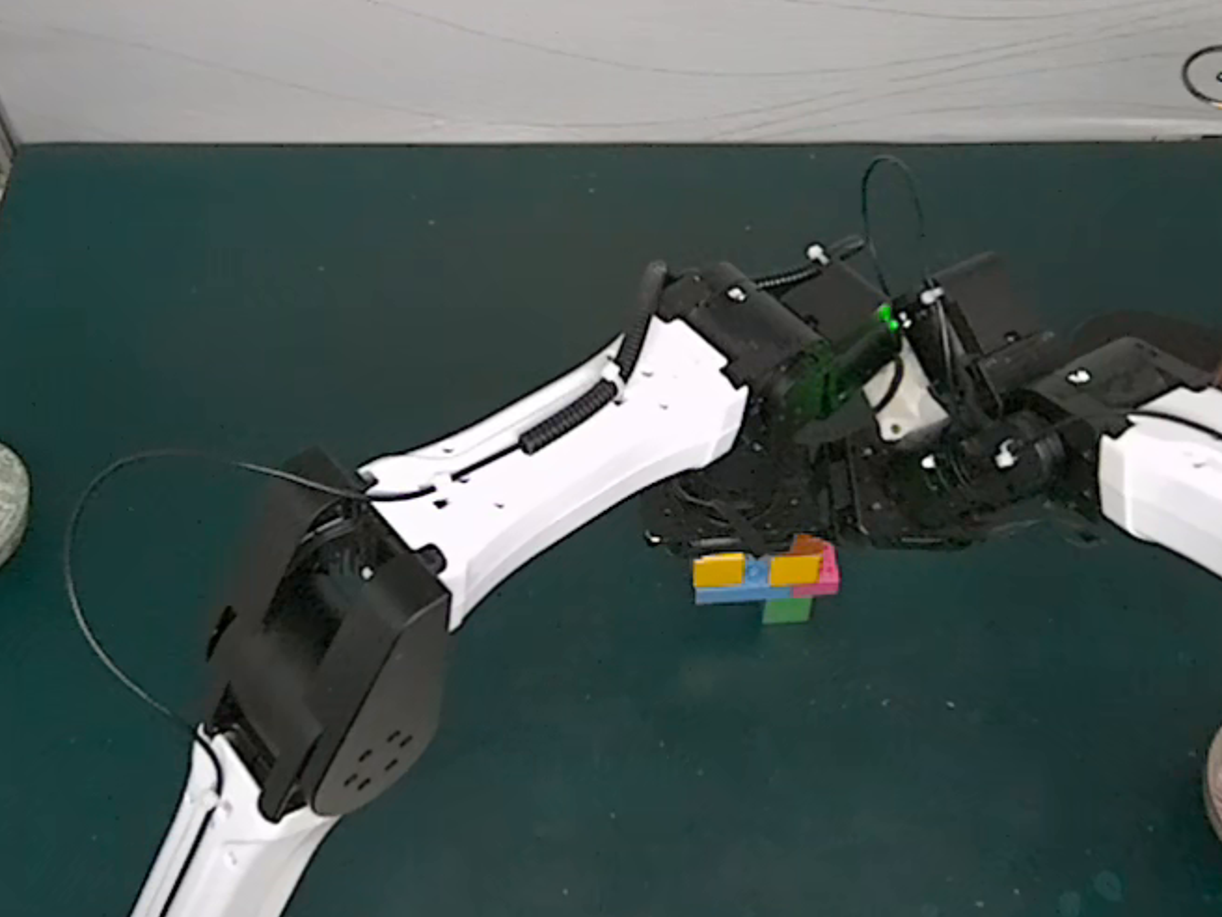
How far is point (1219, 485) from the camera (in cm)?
56.9
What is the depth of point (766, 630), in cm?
94.4
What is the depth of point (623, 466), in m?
0.595
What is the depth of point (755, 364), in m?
0.629
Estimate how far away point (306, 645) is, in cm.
55.1
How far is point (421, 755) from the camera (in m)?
0.576
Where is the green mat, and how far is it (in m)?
(1105, 774), 0.865 m
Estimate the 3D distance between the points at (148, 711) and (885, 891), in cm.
50.2
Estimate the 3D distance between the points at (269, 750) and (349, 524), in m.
0.096
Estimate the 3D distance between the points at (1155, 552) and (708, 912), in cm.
38.2
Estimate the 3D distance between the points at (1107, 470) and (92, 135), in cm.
99.3
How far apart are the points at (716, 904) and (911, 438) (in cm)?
31.0
